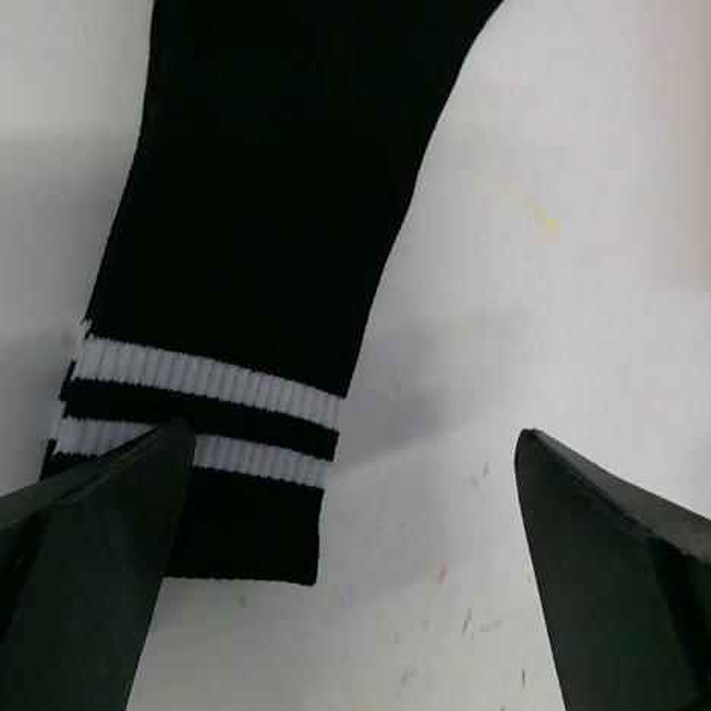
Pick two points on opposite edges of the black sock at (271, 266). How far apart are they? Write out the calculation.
Actual size ~ 7.2 cm
Edges: (117, 217), (371, 298)
Apparent size = sqrt((371 - 117)**2 + (298 - 217)**2) = 267 px
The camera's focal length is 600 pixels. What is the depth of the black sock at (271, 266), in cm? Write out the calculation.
Depth = focal length * actual size / apparent size = 600 * 7.2 / 267 = 16.2 cm
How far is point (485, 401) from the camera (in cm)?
21.7
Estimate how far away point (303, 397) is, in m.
0.167
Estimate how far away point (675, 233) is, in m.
0.269
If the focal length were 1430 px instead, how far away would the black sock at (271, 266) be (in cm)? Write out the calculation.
Depth = focal length * actual size / apparent size = 1430 * 7.2 / 267 = 38.6 cm
